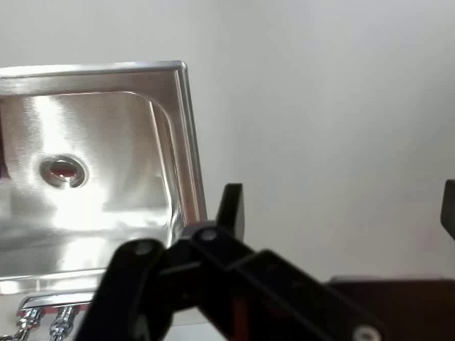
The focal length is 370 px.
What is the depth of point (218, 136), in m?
0.49
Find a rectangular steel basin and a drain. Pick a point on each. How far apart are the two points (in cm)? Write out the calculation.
Rectangular steel basin: at (97, 118), depth ≈ 57.1 cm
Drain: at (60, 168), depth ≈ 61.3 cm
Offset in the image plane ≈ 11.3 cm
Depth offset = 61.3 - 57.1 = 4.2 cm
Total distance = sqrt(offset in the image plane^2 + depth offset^2) = sqrt(11.3^2 + 4.2^2) = 12.1 cm
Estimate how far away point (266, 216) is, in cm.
56.9
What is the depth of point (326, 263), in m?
0.64
